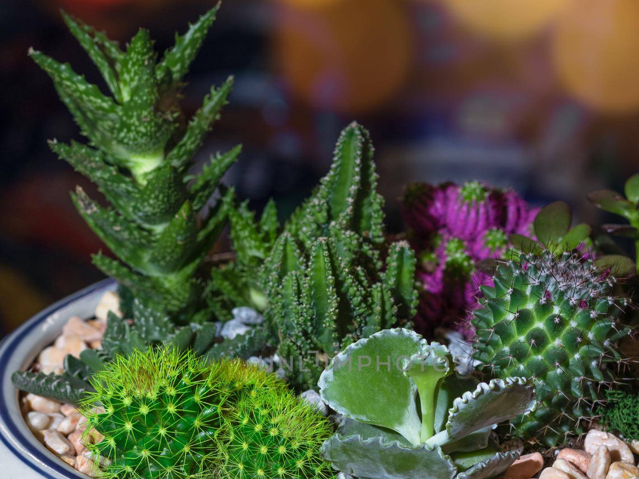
Input: Is the distance from the camera to the tall green cactus at pixel <144, 162> greater than the distance to the succulent rosette?
(1) Yes
(2) No
Output: 1
Input: Is the distance from the camera to the spot at pixel <249, 263> greater than the distance to the spiny round cactus at pixel <551, 338>?
(1) Yes
(2) No
Output: 1
Input: Please report the distance between the lens and the pebble at pixel <599, 467>.
(1) 0.479 metres
(2) 0.250 metres
(3) 0.916 metres
(4) 0.131 metres
Output: 1
